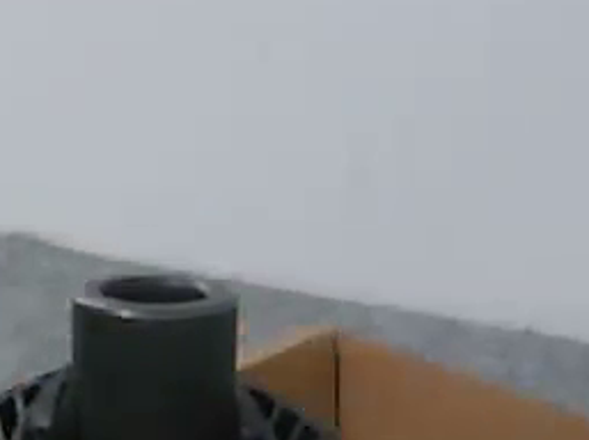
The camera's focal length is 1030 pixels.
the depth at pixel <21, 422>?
11.4 cm

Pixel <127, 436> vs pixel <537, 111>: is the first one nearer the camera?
yes

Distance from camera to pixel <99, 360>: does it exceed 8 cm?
yes

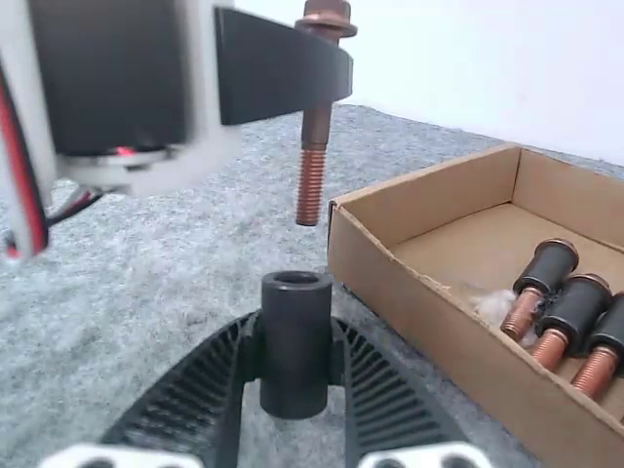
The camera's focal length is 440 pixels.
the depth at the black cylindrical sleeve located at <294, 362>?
11.5 cm

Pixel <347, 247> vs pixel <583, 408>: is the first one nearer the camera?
no

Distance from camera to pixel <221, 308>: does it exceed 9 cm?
yes

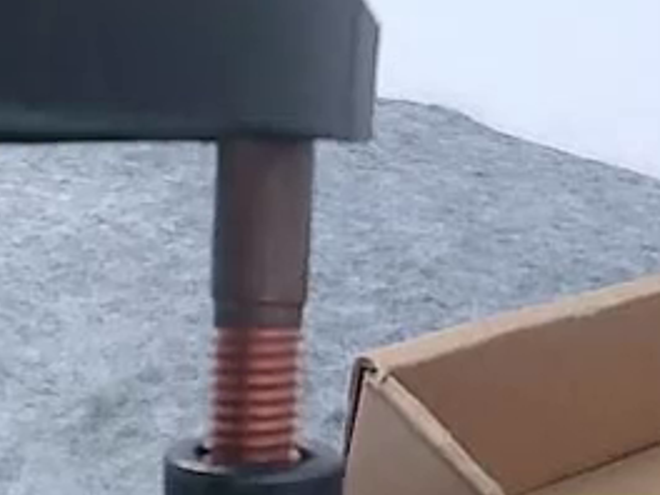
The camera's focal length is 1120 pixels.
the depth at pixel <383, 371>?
19.8 cm

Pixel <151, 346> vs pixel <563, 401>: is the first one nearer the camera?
no

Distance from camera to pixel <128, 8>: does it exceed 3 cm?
yes

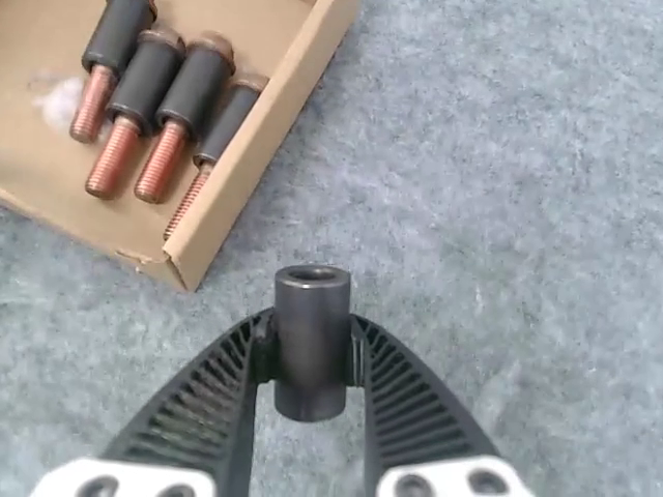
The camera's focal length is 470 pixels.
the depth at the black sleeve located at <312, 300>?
11.5 cm

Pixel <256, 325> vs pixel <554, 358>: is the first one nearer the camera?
yes

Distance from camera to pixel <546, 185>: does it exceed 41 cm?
no

